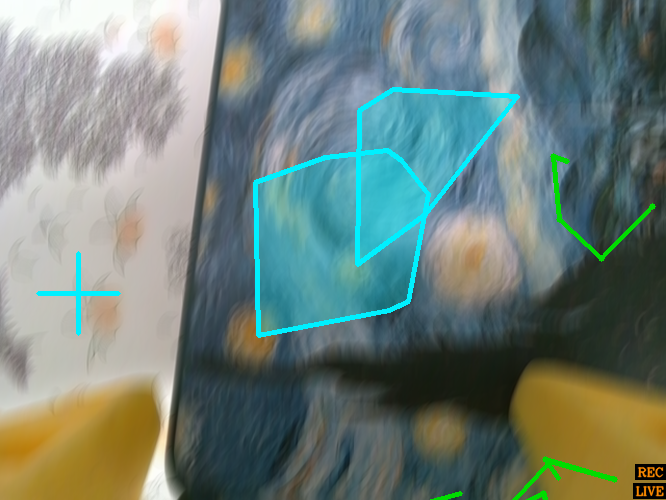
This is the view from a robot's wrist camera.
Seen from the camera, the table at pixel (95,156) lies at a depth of 0.184 m.
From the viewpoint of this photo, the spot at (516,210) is 0.096 m away.
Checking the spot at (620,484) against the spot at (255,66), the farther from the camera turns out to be the spot at (255,66).
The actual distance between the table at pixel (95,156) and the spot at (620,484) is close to 0.213 m.
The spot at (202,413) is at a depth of 0.090 m.
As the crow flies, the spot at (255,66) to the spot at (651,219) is 0.105 m.
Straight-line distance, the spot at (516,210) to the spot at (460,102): 0.030 m.
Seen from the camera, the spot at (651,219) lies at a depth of 0.096 m.
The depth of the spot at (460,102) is 0.101 m.
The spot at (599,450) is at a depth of 0.070 m.
